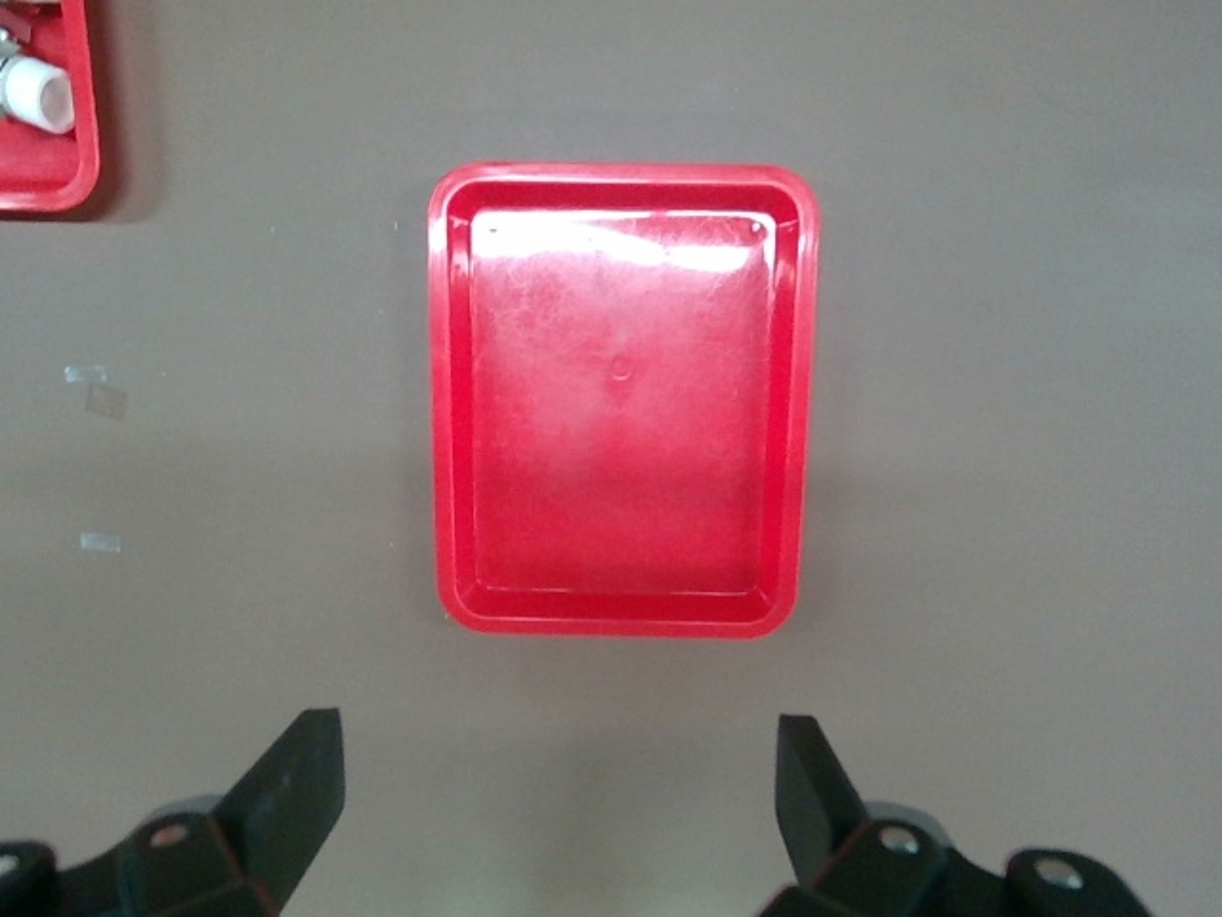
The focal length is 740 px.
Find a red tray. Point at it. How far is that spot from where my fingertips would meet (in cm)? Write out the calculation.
Where the fingertips would meet: at (567, 730), depth ~ 16.4 cm
Red tray: at (621, 310), depth ~ 53.6 cm
Forward = object depth - fingertip depth = 53.6 - 16.4 = 37.2 cm
Right of the fingertips ~ 1.5 cm
Down from the fingertips ~ -16.9 cm
Distance = sqrt(forward**2 + right**2 + down**2) = sqrt(37.2**2 + 1.5**2 + (-16.9)**2) = 40.9 cm
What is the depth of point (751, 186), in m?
0.496
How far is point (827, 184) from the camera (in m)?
0.519
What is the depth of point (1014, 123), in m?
0.509
